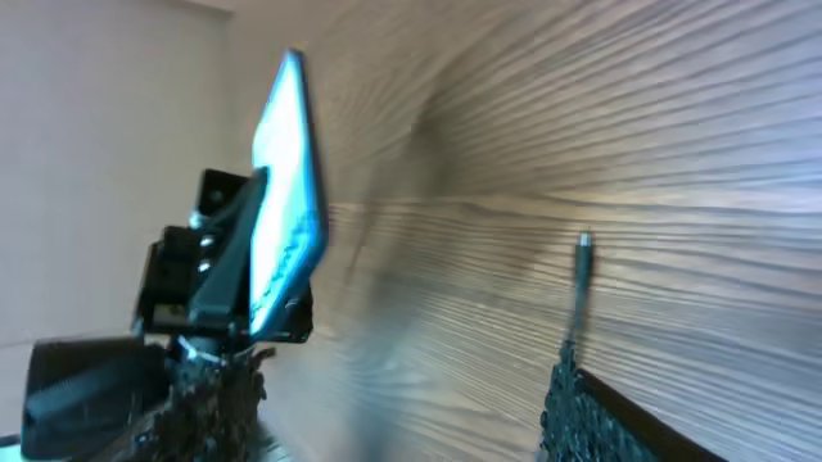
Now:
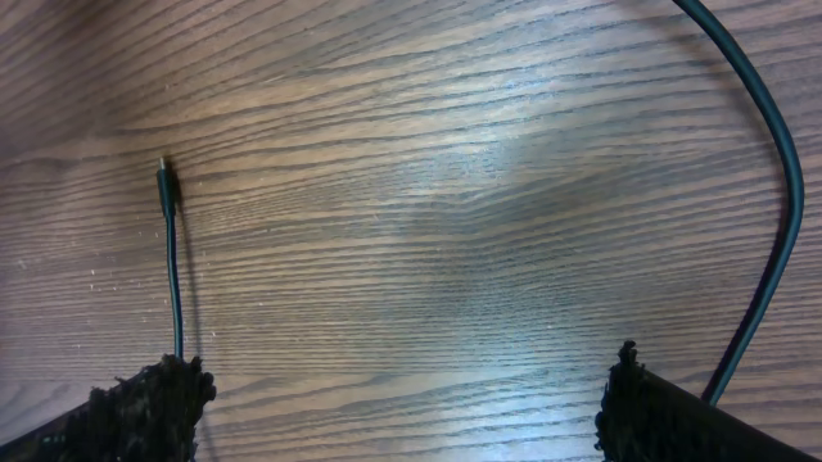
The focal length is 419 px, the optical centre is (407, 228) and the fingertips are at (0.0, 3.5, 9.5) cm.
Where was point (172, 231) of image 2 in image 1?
[580, 304]
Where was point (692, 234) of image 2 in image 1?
out of view
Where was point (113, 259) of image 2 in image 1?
[502, 303]
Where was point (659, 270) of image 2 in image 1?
out of view
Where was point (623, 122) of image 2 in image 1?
out of view
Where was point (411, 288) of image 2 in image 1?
out of view
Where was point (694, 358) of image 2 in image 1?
out of view
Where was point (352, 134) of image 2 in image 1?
out of view
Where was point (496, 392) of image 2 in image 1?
out of view
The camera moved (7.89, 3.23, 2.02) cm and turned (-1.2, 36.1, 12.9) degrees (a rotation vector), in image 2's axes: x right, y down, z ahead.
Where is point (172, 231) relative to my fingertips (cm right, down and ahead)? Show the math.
Same point in image 1: (580, 304)
Lens distortion: small
With the camera's turn undone = (580, 304) rotated by (1.2, -36.1, -12.9) degrees = (318, 282)
Parallax in x = 318 − 172 = 146 px
Pixels from centre = 318 − 407 = -89 px
Depth = (focal length × move right − pixels from centre × move ahead) ÷ parallax = (419 × 7.89 − (-89) × 2.02) ÷ 146 = (3305.91 − (-179.78)) ÷ 146 = 3485.69 ÷ 146 = 23.9 cm
Right of the camera = (x − centre x) × depth ÷ focal length = (172 − 407) × 23.9 ÷ 419 = -13.4 cm
Down from the camera = (y − centre y) × depth ÷ focal length = (231 − 228) × 23.9 ÷ 419 = 0.2 cm
From the fingertips = (right, down, depth) − fingertips = (-13.4, 0.2, 23.9) − (0.0, 3.5, 9.5) = (-13.4, -3.3, 14.4) cm
Would closing now pinch that exact spot? no
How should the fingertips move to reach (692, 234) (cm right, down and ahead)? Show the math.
Same point in image 1: out of view, so can't triangulate
Estimated depth ≈ 17.2 cm
Right of the camera ≈ 11.9 cm
Down from the camera ≈ 0.2 cm
From the fingertips = (right, down, depth) − fingertips = (11.9, 0.2, 17.2) − (0.0, 3.5, 9.5) = (11.9, -3.3, 7.7) cm
Would closing now pinch that exact spot? no
